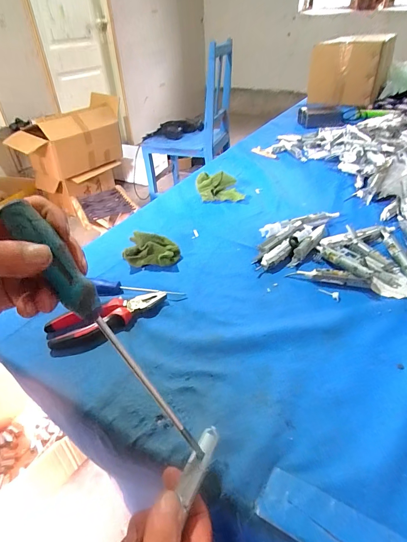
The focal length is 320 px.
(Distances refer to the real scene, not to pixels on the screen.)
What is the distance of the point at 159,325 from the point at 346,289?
10.82 inches

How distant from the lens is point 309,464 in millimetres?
292

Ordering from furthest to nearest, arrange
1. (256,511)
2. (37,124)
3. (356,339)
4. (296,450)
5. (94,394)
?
(37,124) > (356,339) > (94,394) > (296,450) > (256,511)

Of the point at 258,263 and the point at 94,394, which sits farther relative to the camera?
the point at 258,263

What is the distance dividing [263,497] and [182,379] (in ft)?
0.45

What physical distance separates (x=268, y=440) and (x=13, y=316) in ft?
1.22

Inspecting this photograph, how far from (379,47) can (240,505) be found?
1586 millimetres

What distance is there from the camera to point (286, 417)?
1.067ft

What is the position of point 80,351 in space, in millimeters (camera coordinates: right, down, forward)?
(-155, 102, 408)

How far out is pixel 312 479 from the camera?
0.28 m

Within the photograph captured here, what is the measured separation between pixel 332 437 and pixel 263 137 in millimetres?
1021

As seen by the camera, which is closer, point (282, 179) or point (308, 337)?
point (308, 337)

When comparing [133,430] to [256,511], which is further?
[133,430]

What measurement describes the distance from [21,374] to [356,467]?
378 mm

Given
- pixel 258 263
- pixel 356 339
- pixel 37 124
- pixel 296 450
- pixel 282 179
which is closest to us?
pixel 296 450

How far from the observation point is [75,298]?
0.25 metres

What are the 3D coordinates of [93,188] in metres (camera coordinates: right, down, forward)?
(-0.702, -0.527, 2.052)

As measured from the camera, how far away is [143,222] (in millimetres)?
653

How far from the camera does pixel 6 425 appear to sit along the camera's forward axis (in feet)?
3.15

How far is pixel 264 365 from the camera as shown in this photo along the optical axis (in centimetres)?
37.5

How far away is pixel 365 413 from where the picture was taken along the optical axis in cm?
32.7

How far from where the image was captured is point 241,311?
451 millimetres

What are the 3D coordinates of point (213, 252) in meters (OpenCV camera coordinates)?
(0.018, -0.032, 0.565)
